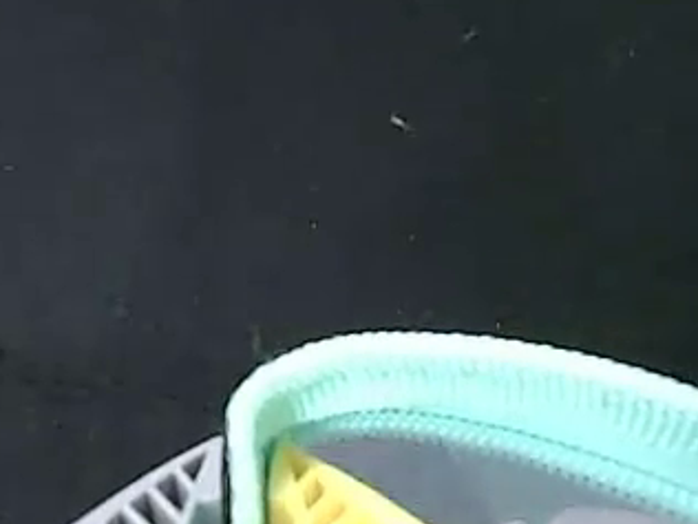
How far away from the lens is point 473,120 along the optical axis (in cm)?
30.5

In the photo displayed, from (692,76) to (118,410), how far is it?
0.196m

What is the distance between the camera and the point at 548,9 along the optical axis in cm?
31.5

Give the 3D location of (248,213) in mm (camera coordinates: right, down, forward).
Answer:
(-30, -14, 296)

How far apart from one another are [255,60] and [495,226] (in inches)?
3.49

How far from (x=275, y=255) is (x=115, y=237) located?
47 millimetres

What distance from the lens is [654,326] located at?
0.291m

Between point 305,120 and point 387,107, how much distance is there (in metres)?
0.025

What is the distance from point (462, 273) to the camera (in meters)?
0.293

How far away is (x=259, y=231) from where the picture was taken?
0.965ft

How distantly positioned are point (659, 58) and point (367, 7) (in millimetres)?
89

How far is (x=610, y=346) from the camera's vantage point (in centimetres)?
28.9

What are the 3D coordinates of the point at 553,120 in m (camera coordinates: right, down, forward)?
(0.061, -0.042, 0.306)

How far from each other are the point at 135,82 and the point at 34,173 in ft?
0.135

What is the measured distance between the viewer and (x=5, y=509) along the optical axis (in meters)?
0.272

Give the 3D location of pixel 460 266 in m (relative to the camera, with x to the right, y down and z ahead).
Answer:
(0.032, 0.001, 0.293)

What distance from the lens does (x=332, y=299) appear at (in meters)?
0.289

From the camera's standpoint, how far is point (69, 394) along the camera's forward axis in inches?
11.01
